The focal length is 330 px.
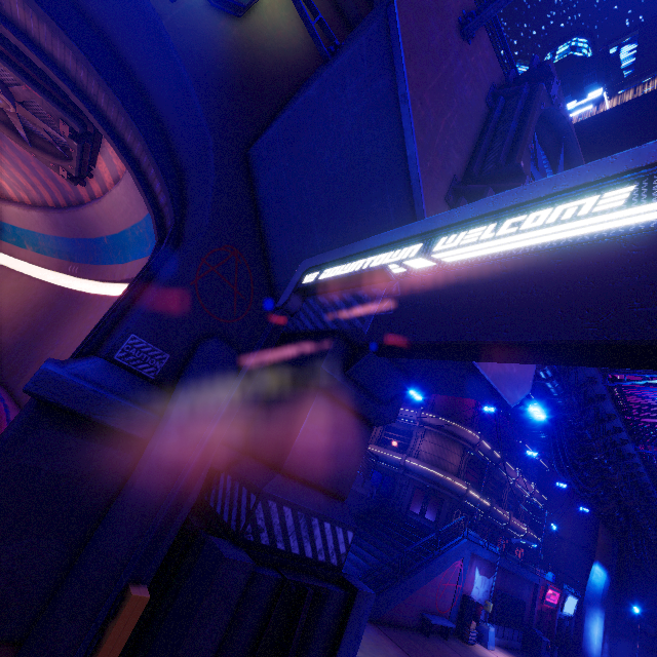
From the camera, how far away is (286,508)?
6.50 metres

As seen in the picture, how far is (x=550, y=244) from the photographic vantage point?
7.95 feet

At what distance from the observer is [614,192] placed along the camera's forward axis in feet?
7.59

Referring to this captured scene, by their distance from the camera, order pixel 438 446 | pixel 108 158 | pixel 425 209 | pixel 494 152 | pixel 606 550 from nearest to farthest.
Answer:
pixel 425 209 < pixel 494 152 < pixel 108 158 < pixel 438 446 < pixel 606 550

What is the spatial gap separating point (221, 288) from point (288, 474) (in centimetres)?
464

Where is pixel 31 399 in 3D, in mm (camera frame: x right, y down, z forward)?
(-6813, 1636, 7531)

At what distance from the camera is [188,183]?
9.69 m

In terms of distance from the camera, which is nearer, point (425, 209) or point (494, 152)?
point (425, 209)

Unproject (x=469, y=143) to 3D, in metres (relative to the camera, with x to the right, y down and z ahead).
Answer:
(2.63, -3.45, 6.11)

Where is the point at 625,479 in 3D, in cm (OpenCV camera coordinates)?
(1763, 898, 1948)

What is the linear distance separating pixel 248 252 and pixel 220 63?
4.80m

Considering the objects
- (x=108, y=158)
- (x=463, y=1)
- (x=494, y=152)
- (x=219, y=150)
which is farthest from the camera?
(x=108, y=158)

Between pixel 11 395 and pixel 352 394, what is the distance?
1819cm

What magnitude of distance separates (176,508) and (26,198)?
91.9 ft

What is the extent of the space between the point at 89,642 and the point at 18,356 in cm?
2132

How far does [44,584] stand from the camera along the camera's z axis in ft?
18.5

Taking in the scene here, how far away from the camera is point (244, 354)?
336 inches

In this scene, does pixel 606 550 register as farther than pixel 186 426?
Yes

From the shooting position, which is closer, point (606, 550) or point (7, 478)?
point (7, 478)

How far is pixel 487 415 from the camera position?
34312 mm

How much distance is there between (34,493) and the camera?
5.59m

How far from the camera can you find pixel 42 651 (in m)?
4.70

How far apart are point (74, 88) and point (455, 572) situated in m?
27.0
